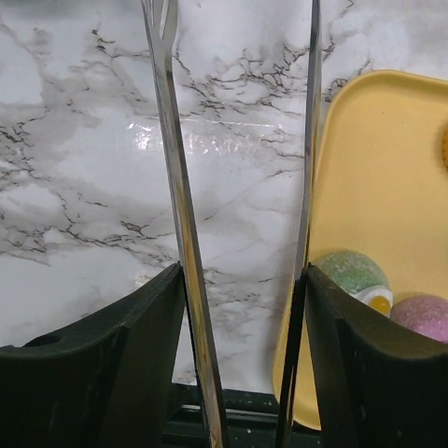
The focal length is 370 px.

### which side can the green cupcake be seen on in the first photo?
right

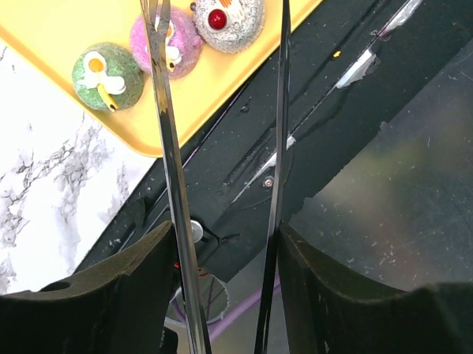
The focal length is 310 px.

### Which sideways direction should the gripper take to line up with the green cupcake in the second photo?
left

